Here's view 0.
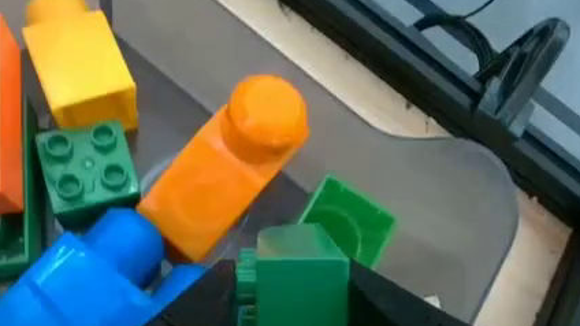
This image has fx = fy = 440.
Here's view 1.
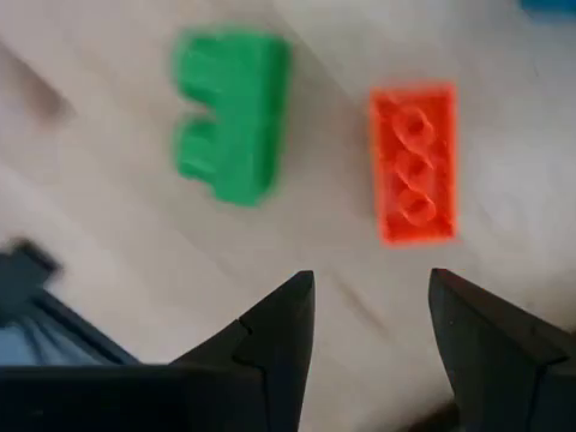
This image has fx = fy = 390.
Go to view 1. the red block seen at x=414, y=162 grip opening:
3.4 centimetres
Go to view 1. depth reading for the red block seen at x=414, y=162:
15.6 centimetres
